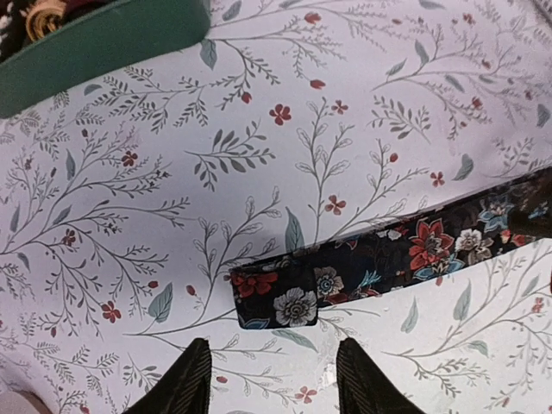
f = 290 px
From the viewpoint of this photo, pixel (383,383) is 6.3 centimetres away.
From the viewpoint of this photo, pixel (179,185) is 21.4 centimetres away.
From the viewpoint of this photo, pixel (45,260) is 21.5 centimetres away.
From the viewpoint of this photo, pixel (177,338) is 19.6 centimetres away.
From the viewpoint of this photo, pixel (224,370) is 19.0 centimetres away.
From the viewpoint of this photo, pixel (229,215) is 20.7 centimetres away.
